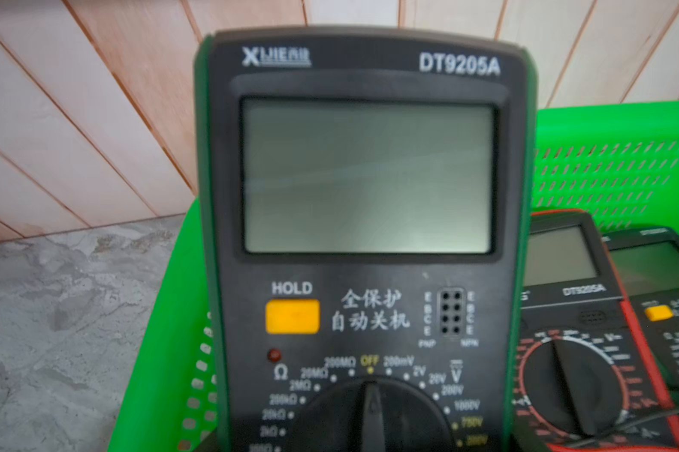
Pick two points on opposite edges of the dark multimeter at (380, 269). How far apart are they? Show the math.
Physical span ≈ 7.5 cm
Endpoints: (206, 269), (524, 269)
Span in the image = 524 - 206 = 318 px
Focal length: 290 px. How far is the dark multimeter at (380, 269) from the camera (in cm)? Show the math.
Distance from the camera = focal length × physical span / span in the image = 290 × 7.5 / 318 = 6.8 cm
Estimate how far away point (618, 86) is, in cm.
26.1
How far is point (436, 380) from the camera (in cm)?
7.0
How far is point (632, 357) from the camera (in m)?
0.148
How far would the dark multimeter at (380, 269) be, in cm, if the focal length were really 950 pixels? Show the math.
Distance from the camera = focal length × physical span / span in the image = 950 × 7.5 / 318 = 22.4 cm
